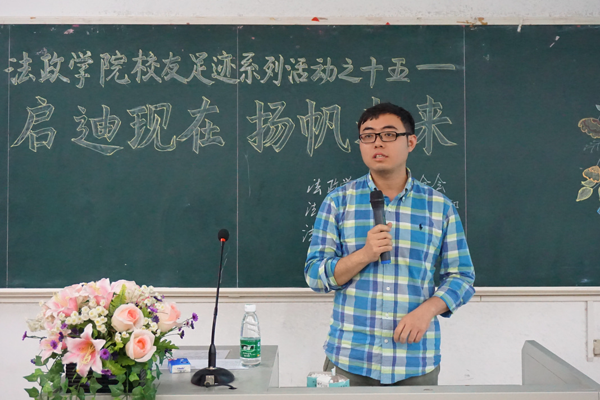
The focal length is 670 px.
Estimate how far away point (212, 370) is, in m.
1.667
